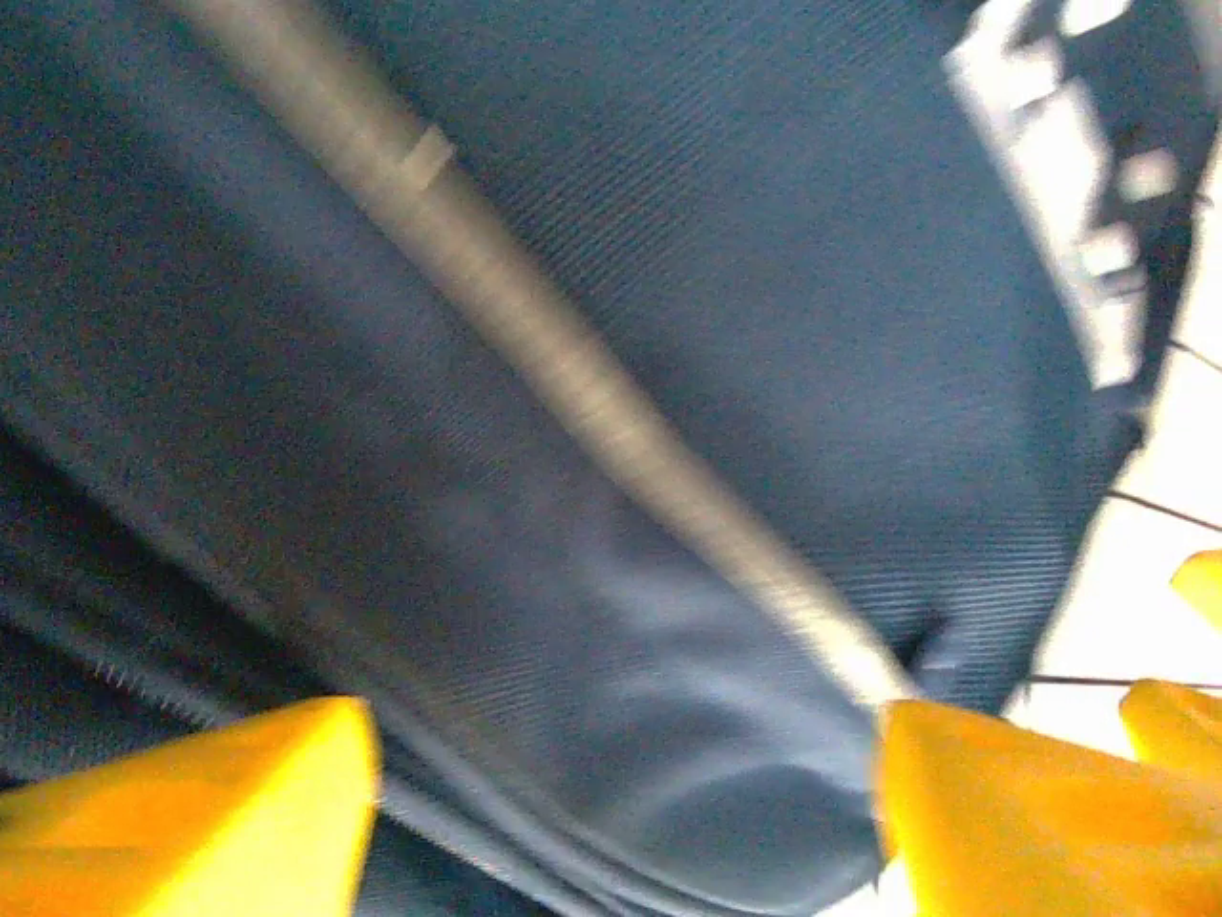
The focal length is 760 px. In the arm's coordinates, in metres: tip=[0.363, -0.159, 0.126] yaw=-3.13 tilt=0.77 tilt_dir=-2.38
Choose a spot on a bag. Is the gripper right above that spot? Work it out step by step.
Bag: pixel (392, 524)
Where the gripper would land: (502, 685)
Offset right in the picture ≈ -0.019 m
Offset up in the picture ≈ 0.026 m
Picture right, in the arm's axes = (cos(yaw), sin(yaw)) = (cos(-3.13), sin(-3.13)) = (-1.000, -0.012)
Picture up, in the arm's axes = (-sin(yaw), cos(yaw)) = (0.012, -1.000)
Move = offset right × picture right + offset up × picture up = -0.019 × (-1.000, -0.012) + 0.026 × (0.012, -1.000) = (0.019, -0.026) m
New position = tip + move = (0.363, -0.159) + (0.019, -0.026) = (0.382, -0.185) m
Distance to move = √(0.019² + (-0.026)²) = 0.032 m
Lined up (within 0.02 m)? 0.032 ≥ 0.02, so no
